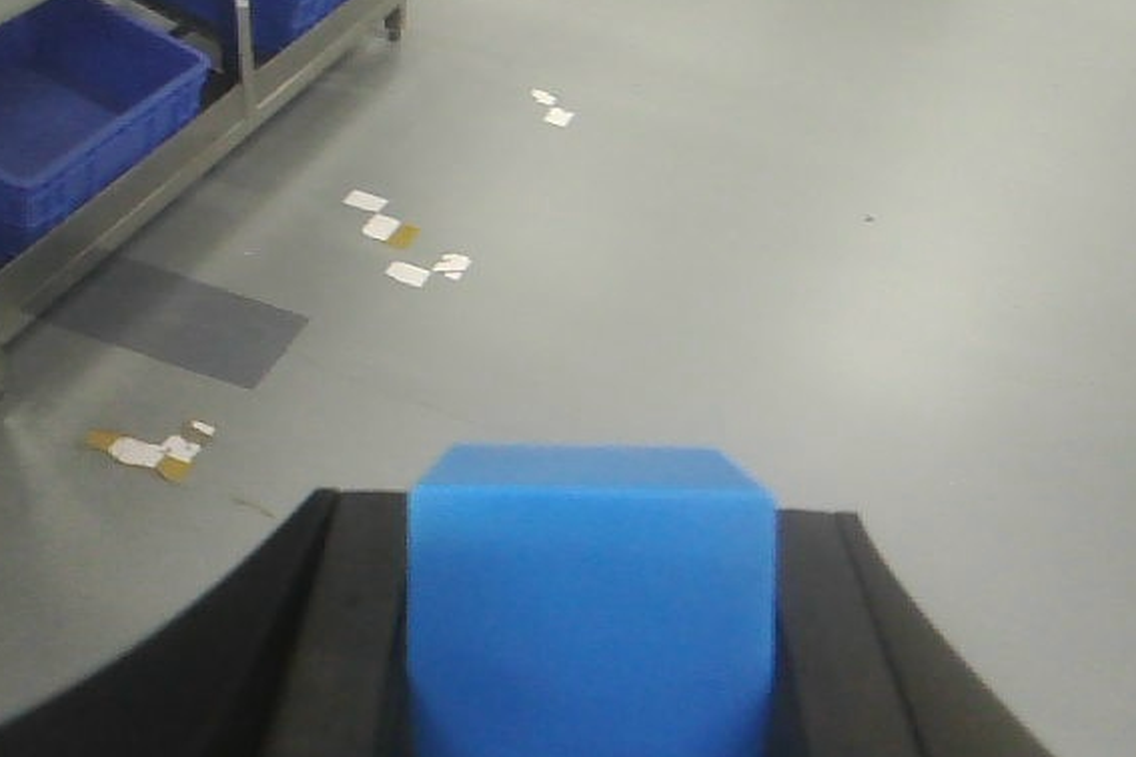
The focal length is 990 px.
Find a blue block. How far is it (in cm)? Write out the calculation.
Position in the image: (592, 585)
Edges: (409, 648), (772, 648)
Span in pixels = 772 - 409 = 363 px
Real span: about 3.7 cm
Depth = focal length * real span / span in pixels = 990 * 3.7 / 363 = 10.1 cm
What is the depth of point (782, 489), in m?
1.377
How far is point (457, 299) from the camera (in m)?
1.585
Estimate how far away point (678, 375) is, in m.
1.520
